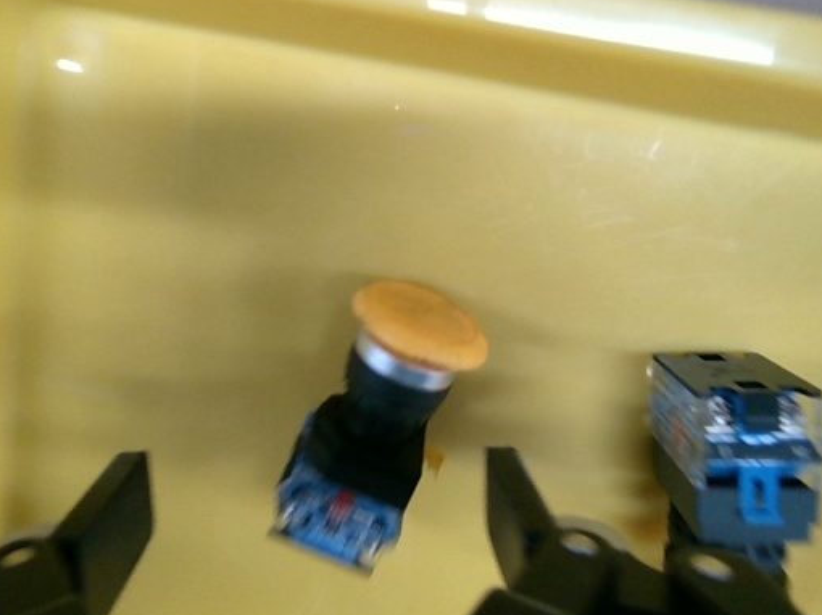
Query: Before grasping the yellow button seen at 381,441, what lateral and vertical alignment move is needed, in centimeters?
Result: 1.7 centimetres right, then 0.5 centimetres up.
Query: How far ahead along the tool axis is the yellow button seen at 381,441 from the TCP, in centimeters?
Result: 0.5 centimetres.
